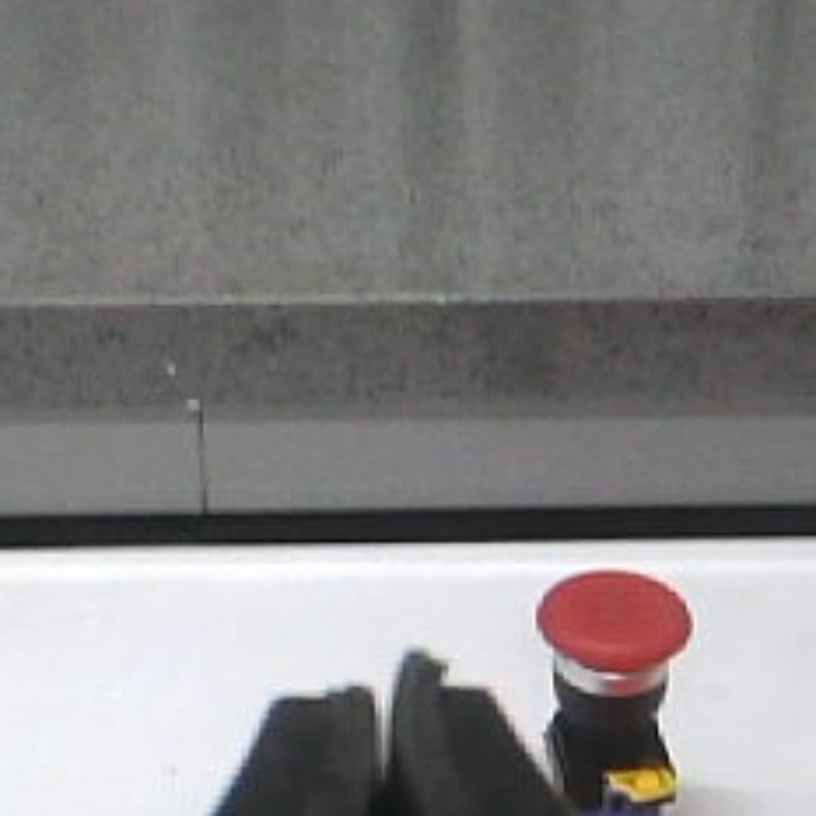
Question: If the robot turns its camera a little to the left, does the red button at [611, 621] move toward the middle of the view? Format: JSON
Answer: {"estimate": "no"}

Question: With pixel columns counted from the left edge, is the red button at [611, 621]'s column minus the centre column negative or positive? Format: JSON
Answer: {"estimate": "positive"}

